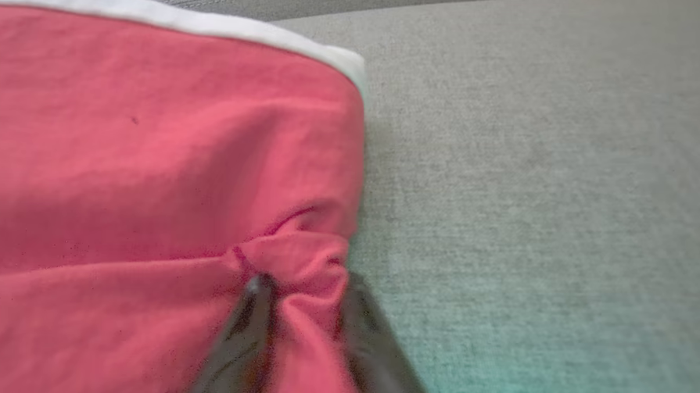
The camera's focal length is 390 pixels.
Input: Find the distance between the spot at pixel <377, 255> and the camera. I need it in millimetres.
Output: 110
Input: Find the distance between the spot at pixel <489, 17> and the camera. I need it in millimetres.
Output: 223
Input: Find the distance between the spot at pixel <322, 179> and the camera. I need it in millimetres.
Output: 101
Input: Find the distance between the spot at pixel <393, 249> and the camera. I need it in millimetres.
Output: 111
